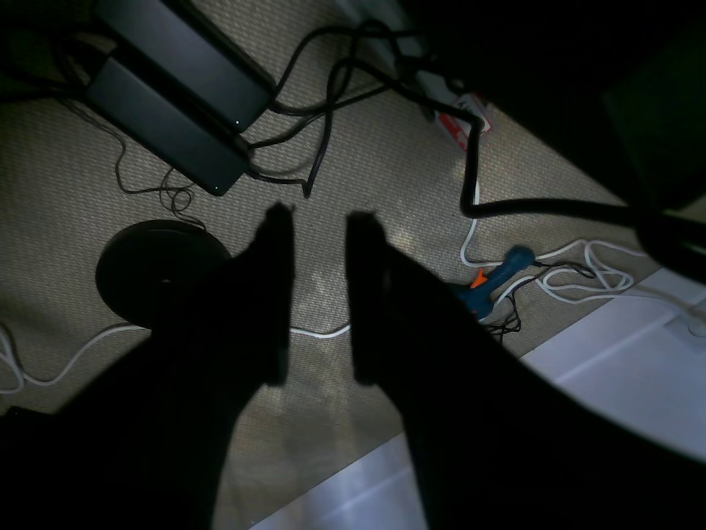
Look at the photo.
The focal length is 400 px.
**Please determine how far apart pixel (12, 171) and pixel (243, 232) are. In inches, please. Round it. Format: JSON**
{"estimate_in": 12}

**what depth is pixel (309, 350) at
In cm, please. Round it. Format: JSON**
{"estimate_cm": 77}

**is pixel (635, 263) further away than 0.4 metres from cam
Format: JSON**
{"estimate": true}

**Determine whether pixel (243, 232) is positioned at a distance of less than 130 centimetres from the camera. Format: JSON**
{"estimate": true}

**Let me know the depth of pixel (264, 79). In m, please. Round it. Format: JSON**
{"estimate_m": 0.46}

